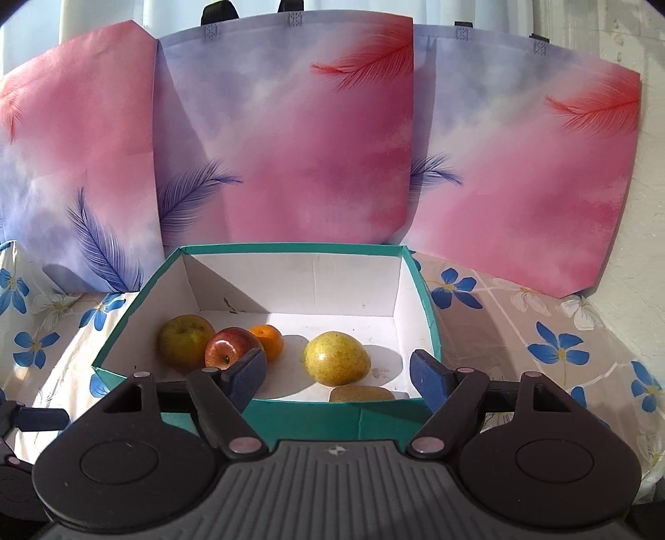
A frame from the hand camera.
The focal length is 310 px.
Q1. Project the centers of the red apple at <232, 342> and the yellow-green fruit at <336, 359> onto the image's horizontal axis. Which end of the resulting interval, left or right, comes from the red apple?
A1. left

Q2. Suppose the image were accidentally flipped horizontally. Would the red apple then show up to the right or left of the yellow-green fruit at <336, 359>?
A2. right

